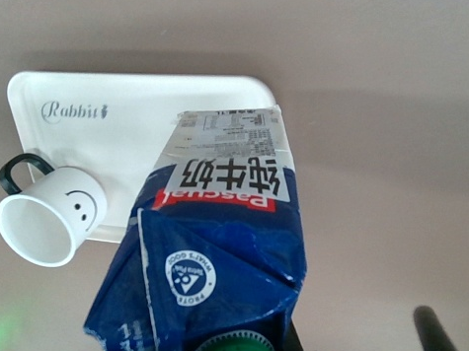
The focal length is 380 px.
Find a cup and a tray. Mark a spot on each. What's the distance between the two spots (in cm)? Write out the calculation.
Cup: pixel (46, 220), depth ≈ 45.6 cm
Tray: pixel (106, 124), depth ≈ 44.3 cm
Gap across the image ≈ 13.6 cm
Depth gap = 45.6 - 44.3 = 1.3 cm
Straight-line distance = √(gap across the image² + depth gap²) = √(13.6² + 1.3²) = 13.7 cm
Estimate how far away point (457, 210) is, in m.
0.408
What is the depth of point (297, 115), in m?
0.395
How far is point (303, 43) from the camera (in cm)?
36.1
